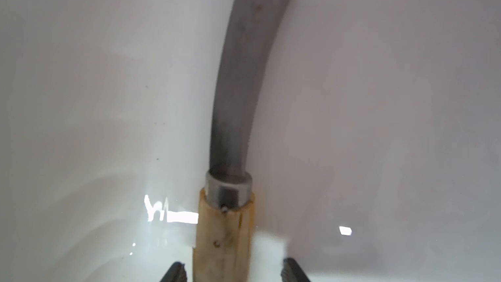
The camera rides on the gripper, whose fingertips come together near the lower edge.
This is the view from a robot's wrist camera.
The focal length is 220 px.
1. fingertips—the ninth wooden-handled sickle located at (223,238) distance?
Approximately 1.3 inches.
